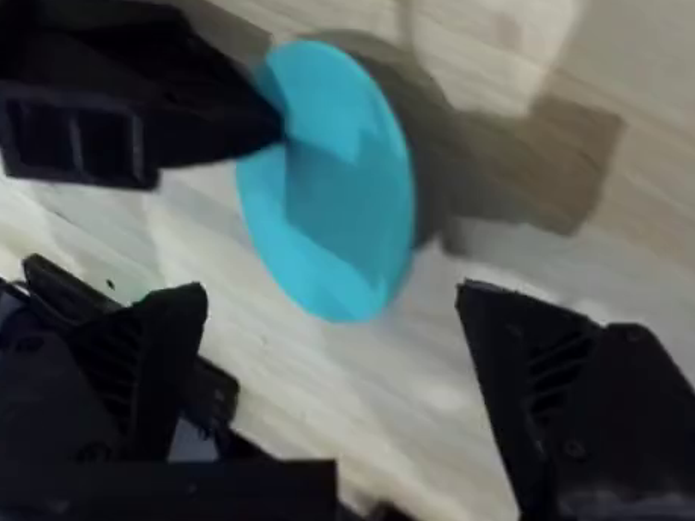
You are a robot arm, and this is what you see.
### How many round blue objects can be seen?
There is one round blue object.

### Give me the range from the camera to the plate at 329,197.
23.2cm.

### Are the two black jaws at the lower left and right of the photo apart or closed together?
Apart

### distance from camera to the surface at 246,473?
9.8cm.

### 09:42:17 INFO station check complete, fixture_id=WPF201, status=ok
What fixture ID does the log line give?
WPF201

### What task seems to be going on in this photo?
Handling a blue plate-like disc

